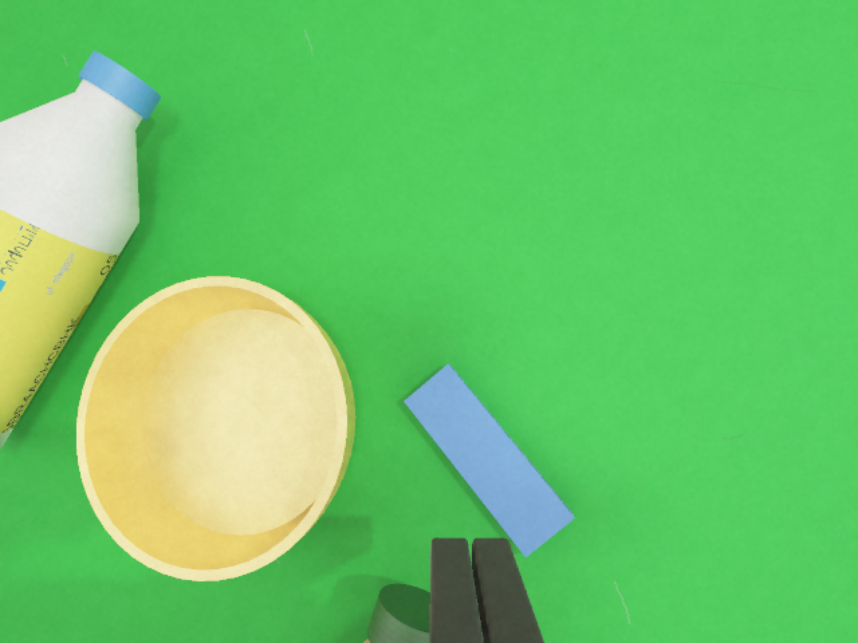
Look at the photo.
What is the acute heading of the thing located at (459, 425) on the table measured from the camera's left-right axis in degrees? 51
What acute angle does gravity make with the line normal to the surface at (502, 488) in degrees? 0
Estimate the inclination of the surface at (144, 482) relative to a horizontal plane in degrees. 72
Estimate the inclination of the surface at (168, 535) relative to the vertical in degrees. 13
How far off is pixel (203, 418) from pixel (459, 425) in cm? 12
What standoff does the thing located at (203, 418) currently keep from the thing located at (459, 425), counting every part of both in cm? 2
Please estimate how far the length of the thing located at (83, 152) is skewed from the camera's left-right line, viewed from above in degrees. 59
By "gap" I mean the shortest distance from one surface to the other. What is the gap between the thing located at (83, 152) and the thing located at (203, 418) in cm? 3
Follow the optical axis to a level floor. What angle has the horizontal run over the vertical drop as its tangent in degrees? 13
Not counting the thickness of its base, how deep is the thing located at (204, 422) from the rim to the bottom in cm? 3
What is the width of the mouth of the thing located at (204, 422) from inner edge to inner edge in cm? 11
